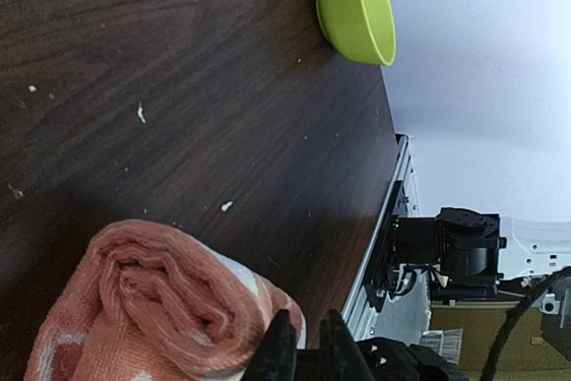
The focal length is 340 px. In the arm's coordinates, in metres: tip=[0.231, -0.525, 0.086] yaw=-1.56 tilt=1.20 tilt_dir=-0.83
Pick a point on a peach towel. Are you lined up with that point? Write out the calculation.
Peach towel: at (152, 307)
Where the gripper would land if lowered straight down: (152, 291)
Gap right in the image: about -0.025 m
Gap up in the image: about 0.002 m
Image right, in the arm's axes = (cos(yaw), sin(yaw)) = (cos(-1.56), sin(-1.56)) = (0.011, -1.000)
Image up, in the arm's axes = (-sin(yaw), cos(yaw)) = (1.000, 0.011)
Move = gap right * image right + gap up * image up = -0.025 * (0.011, -1.000) + 0.002 * (1.000, 0.011) = (0.002, 0.025) m
New position = tip + move = (0.231, -0.525) + (0.002, 0.025) = (0.233, -0.500) m
Length of the move = sqrt(0.002^2 + 0.025^2) = 0.025 m
Lined up (within 0.02 m)? 0.025 >= 0.02, so no
